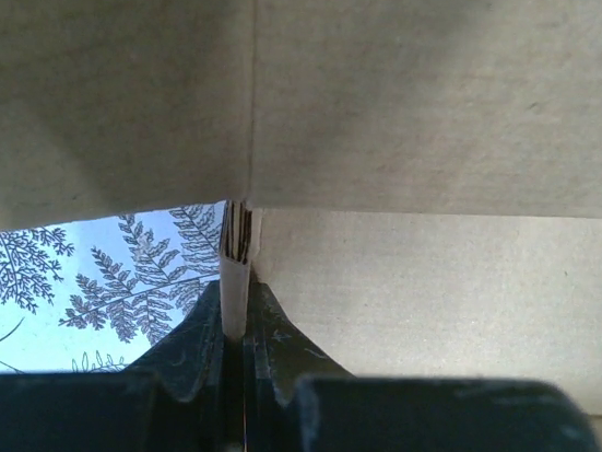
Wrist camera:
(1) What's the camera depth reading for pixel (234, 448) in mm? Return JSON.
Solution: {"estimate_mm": 97}
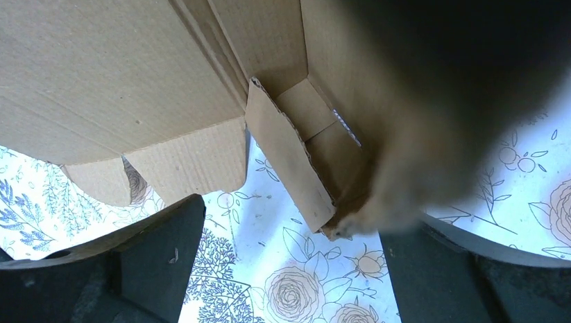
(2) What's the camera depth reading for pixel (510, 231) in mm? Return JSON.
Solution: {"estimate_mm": 162}
